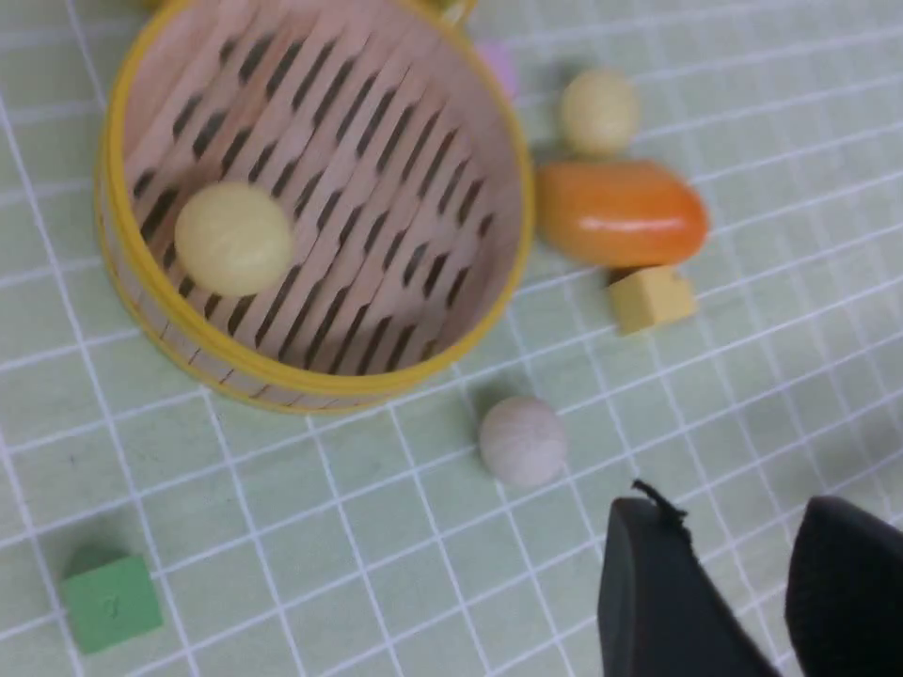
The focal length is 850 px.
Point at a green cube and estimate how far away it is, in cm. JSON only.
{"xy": [112, 605], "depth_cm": 38.5}
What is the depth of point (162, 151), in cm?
44.5
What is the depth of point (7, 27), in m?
0.46
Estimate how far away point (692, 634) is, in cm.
8.5
